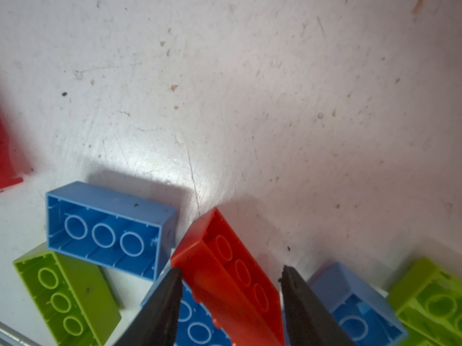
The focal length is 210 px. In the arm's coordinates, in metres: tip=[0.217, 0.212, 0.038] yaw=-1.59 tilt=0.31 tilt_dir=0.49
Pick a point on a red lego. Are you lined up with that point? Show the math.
Red lego: at (223, 252)
Spot straight below the gripper: (226, 278)
Offset right in the picture ≈ -0.003 m
Offset up in the picture ≈ 0.004 m
Picture right, in the arm's axes = (cos(yaw), sin(yaw)) = (cos(-1.59), sin(-1.59)) = (-0.019, -1.000)
Picture up, in the arm's axes = (-sin(yaw), cos(yaw)) = (1.000, -0.019)
Move = offset right * picture right + offset up * picture up = -0.003 * (-0.019, -1.000) + 0.004 * (1.000, -0.019) = (0.004, 0.003) m
New position = tip + move = (0.217, 0.212) + (0.004, 0.003) = (0.221, 0.215) m
Length of the move = sqrt(0.004^2 + 0.003^2) = 0.005 m
Lined up (within 0.02 m)? 0.005 < 0.02, so yes
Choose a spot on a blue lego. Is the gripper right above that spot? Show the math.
Blue lego: at (198, 326)
Spot straight below the gripper: (226, 278)
Offset right in the picture ≈ -0.017 m
Offset up in the picture ≈ -0.038 m
Picture right, in the arm's axes = (cos(yaw), sin(yaw)) = (cos(-1.59), sin(-1.59)) = (-0.019, -1.000)
Picture up, in the arm's axes = (-sin(yaw), cos(yaw)) = (1.000, -0.019)
Move = offset right * picture right + offset up * picture up = -0.017 * (-0.019, -1.000) + (-0.038) * (1.000, -0.019) = (-0.038, 0.018) m
New position = tip + move = (0.217, 0.212) + (-0.038, 0.018) = (0.179, 0.230) m
Length of the move = sqrt((-0.038)^2 + 0.018^2) = 0.042 m
Lined up (within 0.02 m)? 0.042 >= 0.02, so no
